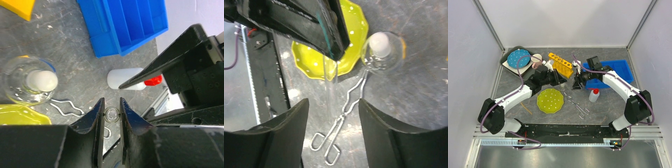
the small white-capped flask near (29, 82) vs the surface at (102, 77) nearer: the small white-capped flask near (29, 82)
further back: the surface at (189, 160) or the surface at (182, 120): the surface at (182, 120)
depth at the surface at (28, 34): 24 cm
the surface at (12, 62) depth (from camera): 20 cm
more distant: the surface at (201, 112) or the surface at (54, 59): the surface at (54, 59)
